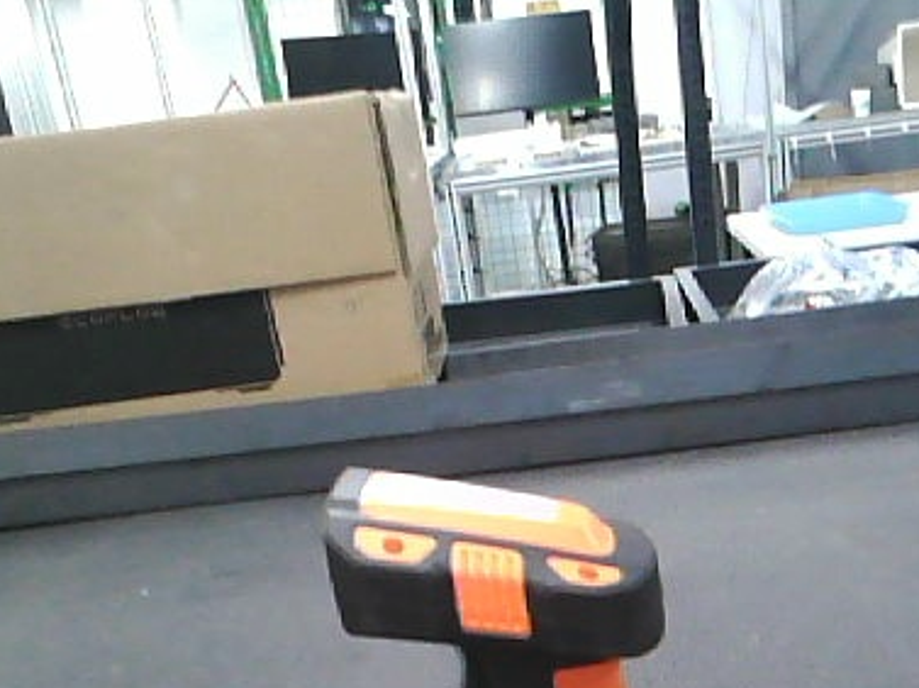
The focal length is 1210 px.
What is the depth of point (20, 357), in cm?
96.2
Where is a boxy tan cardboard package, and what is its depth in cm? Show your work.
Location: (101, 264)
Endpoints: (98, 131), (135, 417)
Size in pixels = sqrt((135 - 98)^2 + (417 - 131)^2) = 288 px
Real size: about 22.0 cm
Depth = focal length * real size / size in pixels = 1210 * 22.0 / 288 = 92.4 cm
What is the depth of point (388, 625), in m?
0.35
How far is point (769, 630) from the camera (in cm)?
65.0
